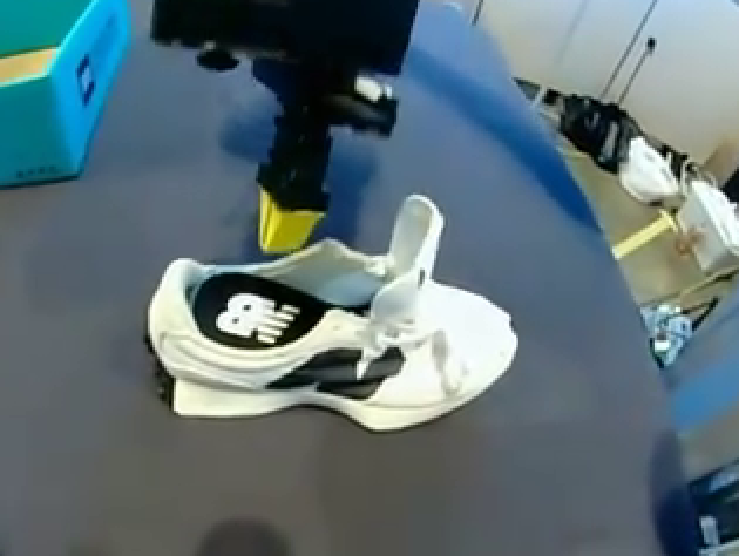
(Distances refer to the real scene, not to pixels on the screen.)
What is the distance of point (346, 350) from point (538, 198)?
408mm

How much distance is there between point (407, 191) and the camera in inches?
22.03

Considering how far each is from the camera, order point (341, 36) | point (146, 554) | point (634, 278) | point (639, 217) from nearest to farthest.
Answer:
1. point (341, 36)
2. point (146, 554)
3. point (634, 278)
4. point (639, 217)

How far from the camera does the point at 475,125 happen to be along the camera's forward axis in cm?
68.9

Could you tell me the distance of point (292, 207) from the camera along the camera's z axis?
25.7cm

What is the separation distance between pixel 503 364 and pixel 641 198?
2.274m

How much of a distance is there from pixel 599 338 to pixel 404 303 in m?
0.310

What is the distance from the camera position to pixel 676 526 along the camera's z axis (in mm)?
392

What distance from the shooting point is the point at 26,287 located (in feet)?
1.259

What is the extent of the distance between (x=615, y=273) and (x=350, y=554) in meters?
0.466

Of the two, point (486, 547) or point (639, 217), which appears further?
point (639, 217)

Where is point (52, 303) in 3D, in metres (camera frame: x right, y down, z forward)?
(-0.280, 0.012, 0.380)

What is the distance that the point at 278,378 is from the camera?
0.326 meters

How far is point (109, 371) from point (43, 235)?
0.182 metres

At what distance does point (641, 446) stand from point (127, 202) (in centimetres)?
58.2

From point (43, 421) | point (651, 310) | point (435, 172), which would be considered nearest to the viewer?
point (43, 421)

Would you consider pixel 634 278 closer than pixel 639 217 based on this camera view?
Yes

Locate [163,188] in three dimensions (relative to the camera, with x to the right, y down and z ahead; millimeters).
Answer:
(-211, -101, 488)

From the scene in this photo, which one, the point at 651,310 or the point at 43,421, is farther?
the point at 651,310

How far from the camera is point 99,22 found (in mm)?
509

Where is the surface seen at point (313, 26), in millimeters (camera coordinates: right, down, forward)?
(-19, -110, 195)

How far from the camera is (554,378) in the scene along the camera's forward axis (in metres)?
0.454

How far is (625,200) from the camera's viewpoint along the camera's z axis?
218.1 cm
